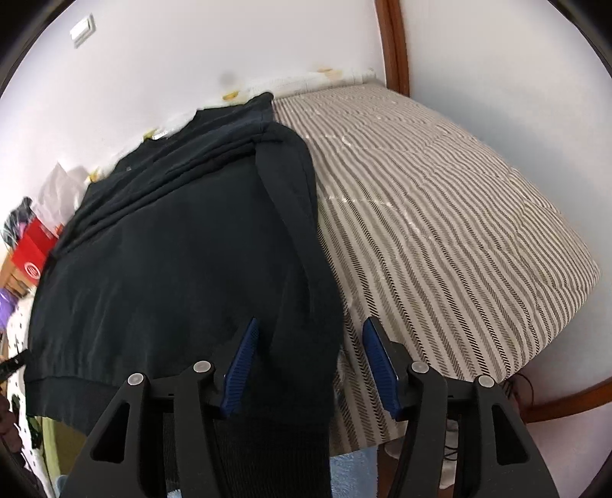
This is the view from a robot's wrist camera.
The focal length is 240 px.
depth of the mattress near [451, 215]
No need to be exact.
0.17 metres
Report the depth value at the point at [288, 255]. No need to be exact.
0.16 metres
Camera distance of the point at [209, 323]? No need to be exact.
0.14 metres
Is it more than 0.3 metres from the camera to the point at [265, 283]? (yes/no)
no
